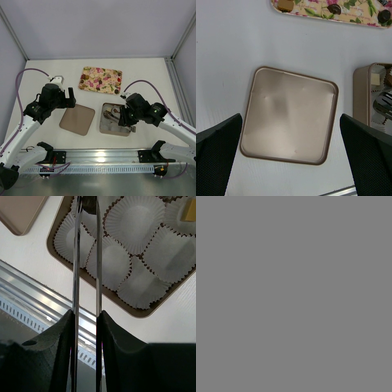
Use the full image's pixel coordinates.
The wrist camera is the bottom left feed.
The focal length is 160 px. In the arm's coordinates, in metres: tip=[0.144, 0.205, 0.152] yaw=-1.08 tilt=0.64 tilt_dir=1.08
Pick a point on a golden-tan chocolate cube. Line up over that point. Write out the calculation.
Golden-tan chocolate cube: pixel (192, 210)
Spot straight below the gripper: (115, 282)
Error right in the image ≈ 0.085 m
Error up in the image ≈ 0.096 m
Image right, in the arm's axes = (cos(yaw), sin(yaw)) = (cos(-1.08), sin(-1.08)) = (0.471, -0.882)
Image up, in the arm's axes = (-sin(yaw), cos(yaw)) = (0.882, 0.471)
Move = error right × image right + error up × image up = 0.085 × (0.471, -0.882) + 0.096 × (0.882, 0.471) = (0.125, -0.030) m
New position = tip + move = (0.144, 0.205) + (0.125, -0.030) = (0.269, 0.175) m
Length of the move = √(0.125² + (-0.030)²) = 0.129 m
Lined up already (within 0.02 m)? 0.129 ≥ 0.02, so no
